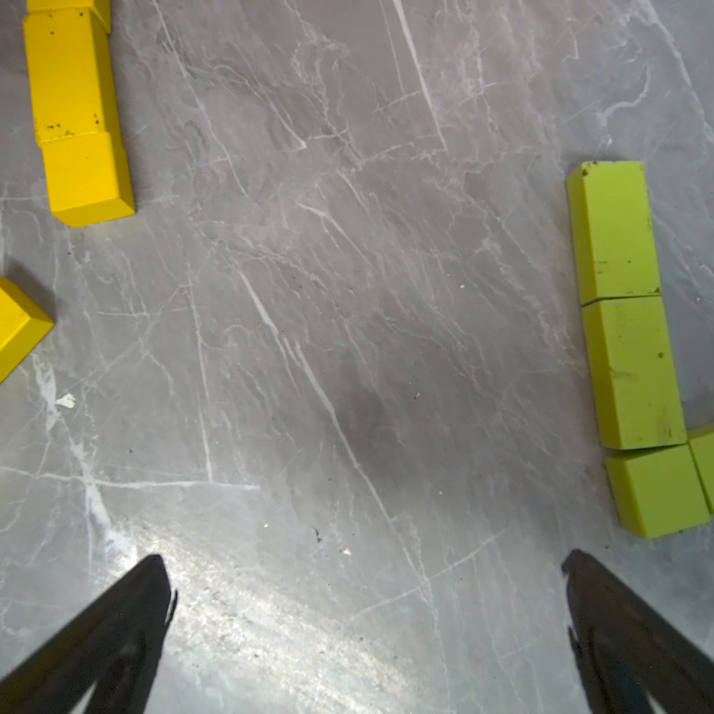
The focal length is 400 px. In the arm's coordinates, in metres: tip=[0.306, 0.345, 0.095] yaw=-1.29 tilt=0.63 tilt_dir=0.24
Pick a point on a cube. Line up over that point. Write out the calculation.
Cube: pixel (656, 489)
Going straight down, the gripper lands at: (365, 505)
Offset right in the image ≈ 0.120 m
Offset up in the image ≈ 0.009 m
Image right, in the arm's axes = (cos(yaw), sin(yaw)) = (cos(-1.29), sin(-1.29)) = (0.277, -0.961)
Image up, in the arm's axes = (-sin(yaw), cos(yaw)) = (0.961, 0.277)
Move = offset right · image right + offset up · image up = 0.120 · (0.277, -0.961) + 0.009 · (0.961, 0.277) = (0.042, -0.113) m
Goal = tip + move = (0.306, 0.345) + (0.042, -0.113) = (0.348, 0.232) m
Length of the move = √(0.042² + (-0.113)²) = 0.121 m
Lined up already (within 0.02 m)? 0.121 ≥ 0.02, so no
